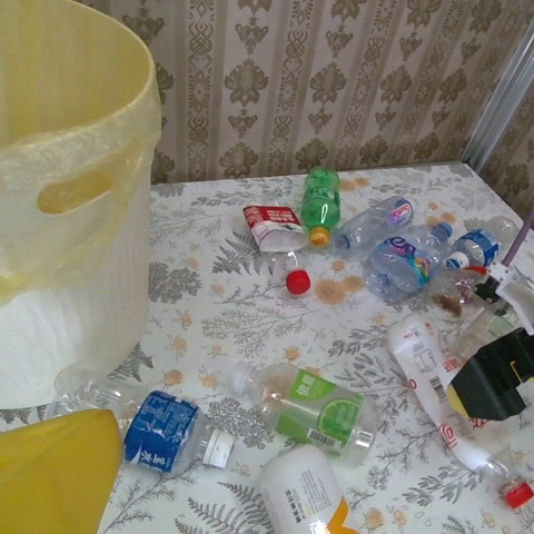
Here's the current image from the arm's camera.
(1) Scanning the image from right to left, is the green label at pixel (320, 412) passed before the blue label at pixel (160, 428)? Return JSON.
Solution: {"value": "yes"}
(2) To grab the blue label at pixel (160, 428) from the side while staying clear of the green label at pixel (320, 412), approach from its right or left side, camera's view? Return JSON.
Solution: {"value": "left"}
